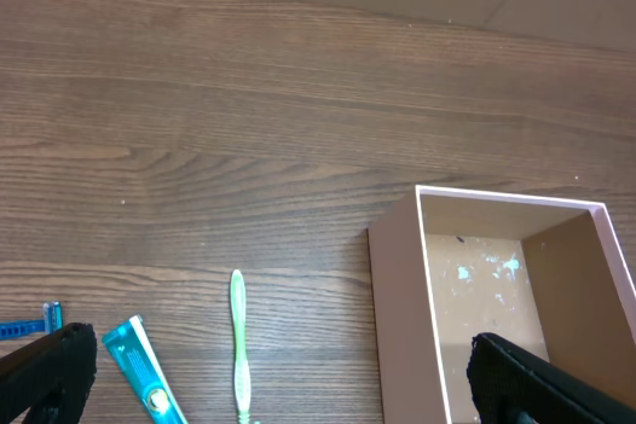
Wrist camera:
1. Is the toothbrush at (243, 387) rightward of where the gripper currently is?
no
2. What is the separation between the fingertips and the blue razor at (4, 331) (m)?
about 0.316 metres
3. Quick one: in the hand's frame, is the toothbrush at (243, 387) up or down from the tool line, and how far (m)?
down 0.203 metres
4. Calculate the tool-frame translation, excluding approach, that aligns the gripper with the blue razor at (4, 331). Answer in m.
left 0.221 metres and down 0.154 metres
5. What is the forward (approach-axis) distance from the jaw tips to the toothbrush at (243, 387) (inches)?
about 6.1 inches
